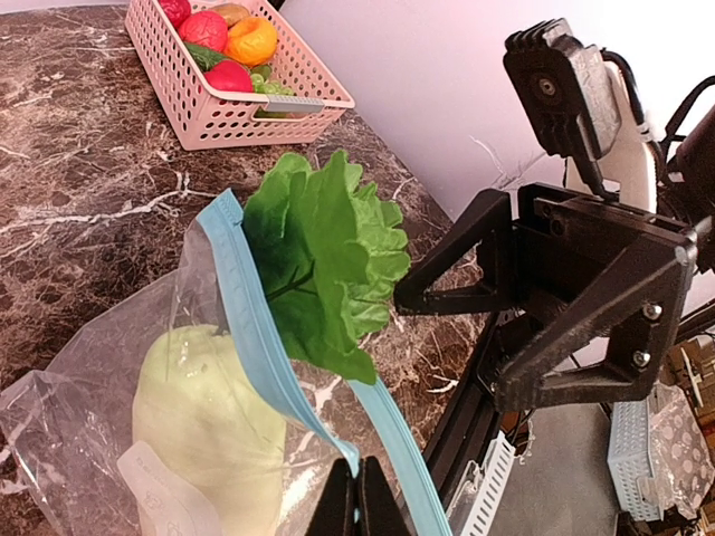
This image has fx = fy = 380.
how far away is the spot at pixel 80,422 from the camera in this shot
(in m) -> Approximately 0.184 metres.
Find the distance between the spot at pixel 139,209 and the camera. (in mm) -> Around 287 millimetres.
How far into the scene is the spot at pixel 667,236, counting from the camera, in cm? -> 10.5 centimetres from the camera.
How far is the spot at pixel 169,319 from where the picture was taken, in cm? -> Somewhere near 25.4 centimetres.
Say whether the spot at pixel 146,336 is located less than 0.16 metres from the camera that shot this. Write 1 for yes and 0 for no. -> 0
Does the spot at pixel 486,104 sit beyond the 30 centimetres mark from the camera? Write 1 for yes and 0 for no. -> 1
